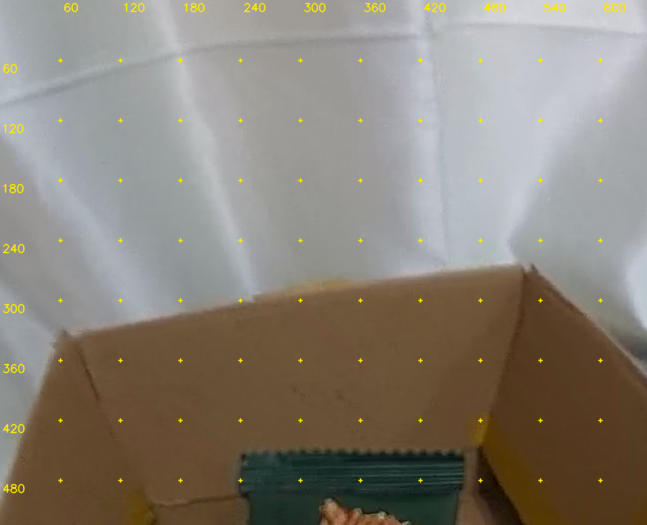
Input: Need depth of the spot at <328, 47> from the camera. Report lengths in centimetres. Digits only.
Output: 28.7
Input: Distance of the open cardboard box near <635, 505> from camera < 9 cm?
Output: No
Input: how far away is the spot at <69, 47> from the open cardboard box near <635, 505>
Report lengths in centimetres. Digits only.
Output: 34.4
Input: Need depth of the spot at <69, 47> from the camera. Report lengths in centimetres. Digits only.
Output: 29.6
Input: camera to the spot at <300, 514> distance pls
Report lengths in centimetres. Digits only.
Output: 11.4
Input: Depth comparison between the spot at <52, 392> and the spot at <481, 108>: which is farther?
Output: spot at <481, 108>
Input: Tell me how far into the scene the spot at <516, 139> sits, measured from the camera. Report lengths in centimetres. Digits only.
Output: 35.1
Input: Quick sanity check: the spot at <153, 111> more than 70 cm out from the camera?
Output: No
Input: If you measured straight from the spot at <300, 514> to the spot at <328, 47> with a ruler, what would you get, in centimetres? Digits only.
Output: 23.3
